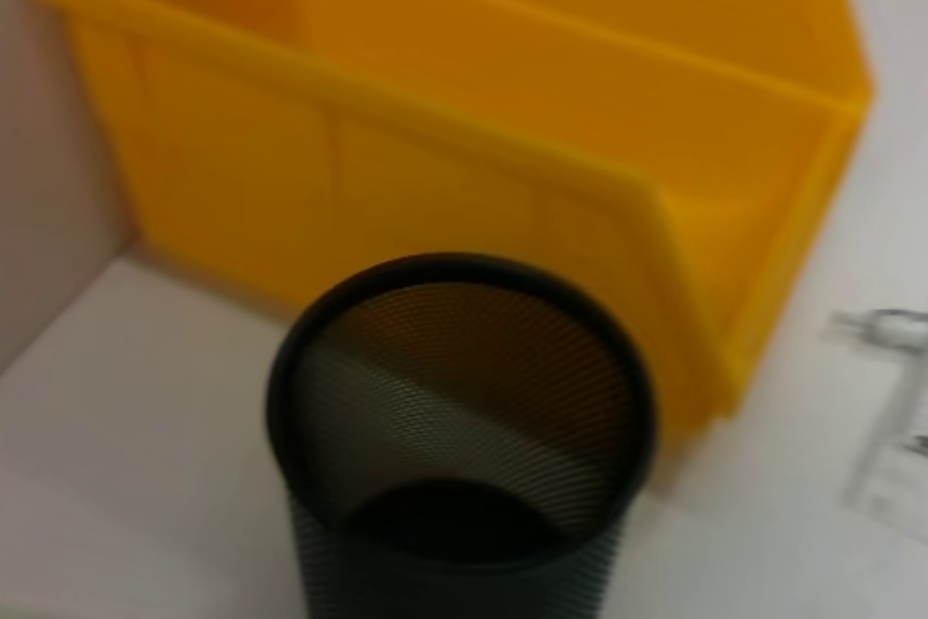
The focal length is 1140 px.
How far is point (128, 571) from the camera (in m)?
0.333
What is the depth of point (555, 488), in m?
0.315
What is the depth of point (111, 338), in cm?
38.5
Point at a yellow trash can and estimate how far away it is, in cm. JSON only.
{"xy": [621, 111], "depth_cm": 40.2}
